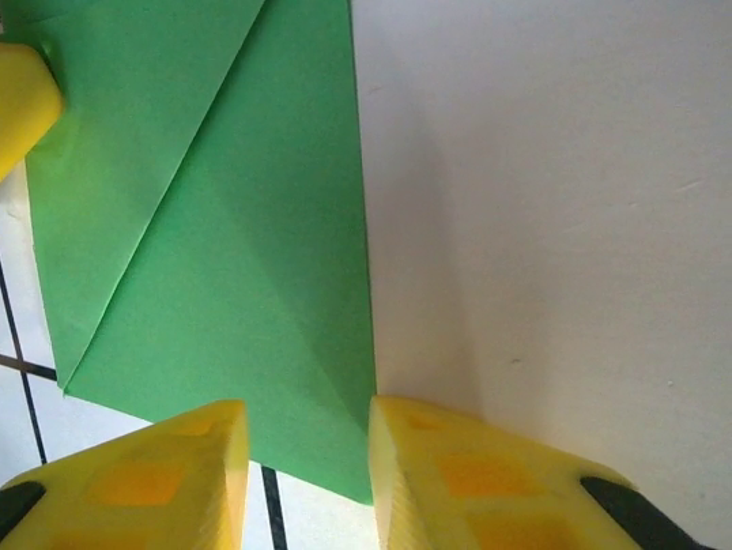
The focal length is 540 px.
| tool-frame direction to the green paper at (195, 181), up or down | Up. |
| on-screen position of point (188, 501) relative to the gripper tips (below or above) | Below. |
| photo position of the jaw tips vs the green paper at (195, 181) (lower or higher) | Lower. |
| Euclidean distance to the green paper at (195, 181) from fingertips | 51 mm. |
